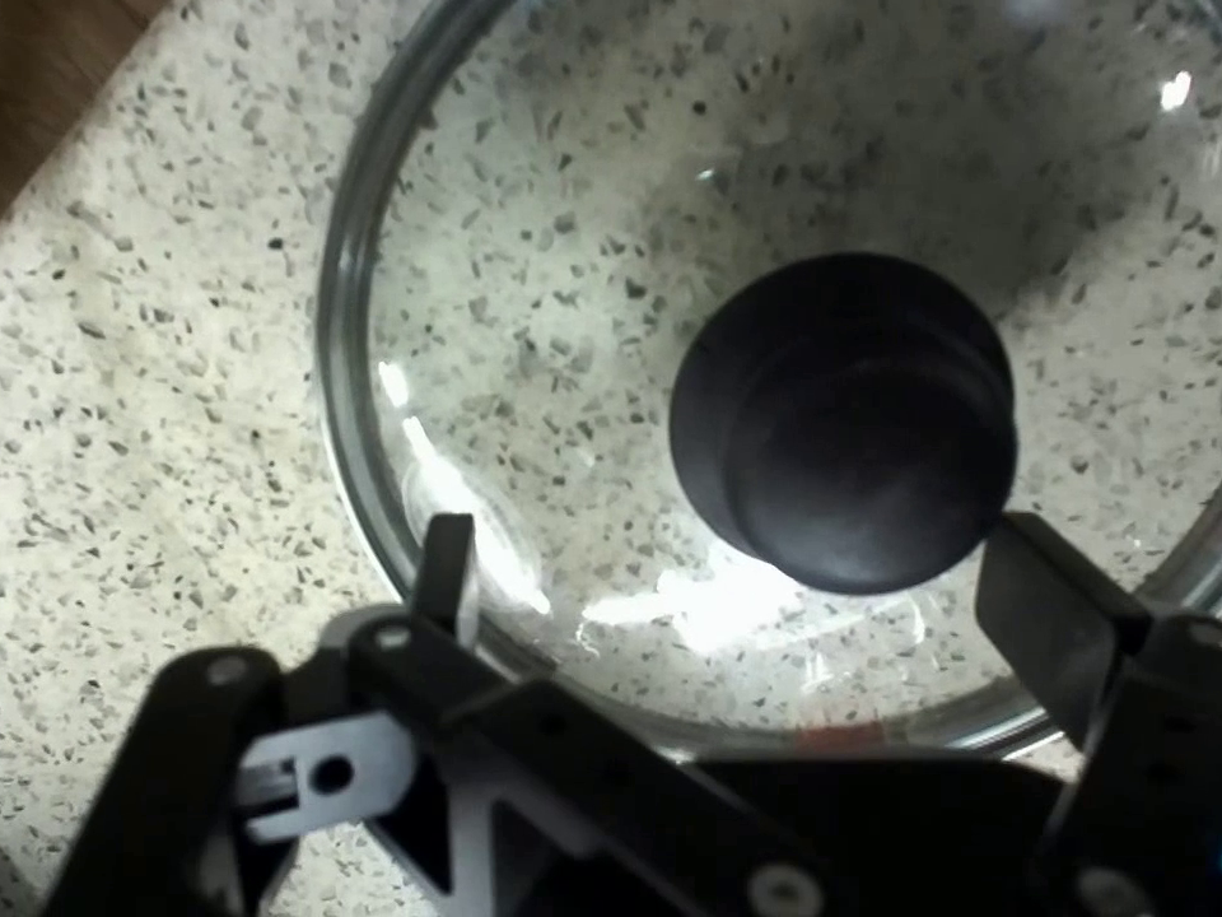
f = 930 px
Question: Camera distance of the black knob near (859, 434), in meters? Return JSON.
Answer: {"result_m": 0.131}

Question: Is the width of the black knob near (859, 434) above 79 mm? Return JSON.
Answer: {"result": false}

